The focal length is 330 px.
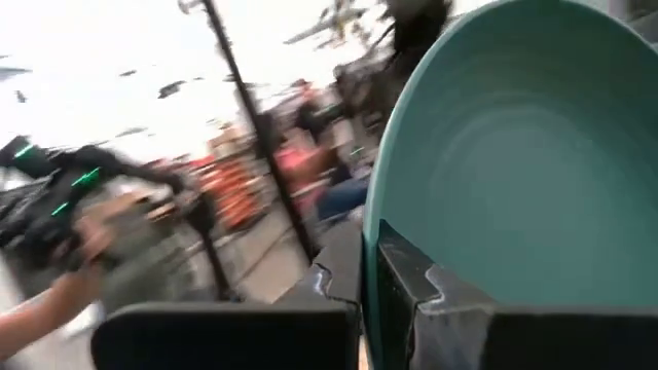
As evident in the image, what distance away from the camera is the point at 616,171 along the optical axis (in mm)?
170

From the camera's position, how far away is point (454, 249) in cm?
13.9

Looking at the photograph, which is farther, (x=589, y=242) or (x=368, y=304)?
(x=589, y=242)

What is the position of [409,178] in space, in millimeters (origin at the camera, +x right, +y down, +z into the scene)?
(32, -2, 132)

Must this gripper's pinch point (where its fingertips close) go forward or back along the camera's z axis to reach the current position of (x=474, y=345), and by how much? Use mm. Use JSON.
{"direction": "back", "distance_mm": 68}

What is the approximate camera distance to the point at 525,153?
0.158 meters

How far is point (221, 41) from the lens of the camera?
2.217 feet

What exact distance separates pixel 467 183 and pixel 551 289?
63 mm

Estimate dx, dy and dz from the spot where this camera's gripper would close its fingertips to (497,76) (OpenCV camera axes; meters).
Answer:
(0.067, -0.068, 0.044)

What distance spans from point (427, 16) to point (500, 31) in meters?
0.196

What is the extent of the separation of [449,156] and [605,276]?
9.7cm

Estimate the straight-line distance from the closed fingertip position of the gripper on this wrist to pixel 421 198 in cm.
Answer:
4.0

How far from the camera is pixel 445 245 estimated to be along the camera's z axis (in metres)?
0.138

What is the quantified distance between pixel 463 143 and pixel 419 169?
29 mm

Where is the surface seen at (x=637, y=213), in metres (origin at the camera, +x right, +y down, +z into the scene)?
(0.157, 0.015, 0.168)

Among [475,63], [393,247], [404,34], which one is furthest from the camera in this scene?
[404,34]

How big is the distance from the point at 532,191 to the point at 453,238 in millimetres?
49

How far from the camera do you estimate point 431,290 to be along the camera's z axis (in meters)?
0.065

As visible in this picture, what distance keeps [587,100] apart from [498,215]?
0.080 m

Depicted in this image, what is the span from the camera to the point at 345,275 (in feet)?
0.236

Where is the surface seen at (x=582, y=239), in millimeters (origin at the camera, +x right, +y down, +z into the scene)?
(122, 27, 159)

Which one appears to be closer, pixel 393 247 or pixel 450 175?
pixel 393 247

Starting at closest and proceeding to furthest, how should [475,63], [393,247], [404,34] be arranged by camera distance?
1. [393,247]
2. [475,63]
3. [404,34]

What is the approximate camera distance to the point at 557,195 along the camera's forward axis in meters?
0.159

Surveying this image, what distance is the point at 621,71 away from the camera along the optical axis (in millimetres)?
161

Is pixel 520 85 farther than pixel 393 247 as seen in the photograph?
Yes

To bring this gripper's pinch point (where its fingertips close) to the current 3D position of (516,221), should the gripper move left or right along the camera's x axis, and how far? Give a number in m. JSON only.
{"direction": "right", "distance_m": 0.075}
